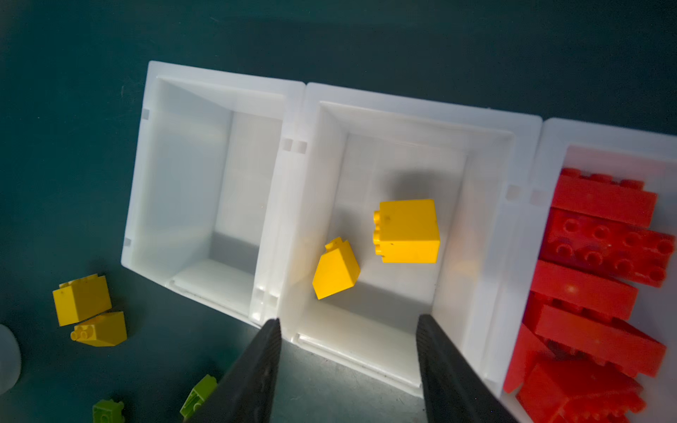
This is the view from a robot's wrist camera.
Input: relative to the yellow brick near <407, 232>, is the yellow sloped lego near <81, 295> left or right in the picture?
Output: left
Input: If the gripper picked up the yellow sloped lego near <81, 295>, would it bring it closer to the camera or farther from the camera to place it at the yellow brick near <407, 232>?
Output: closer
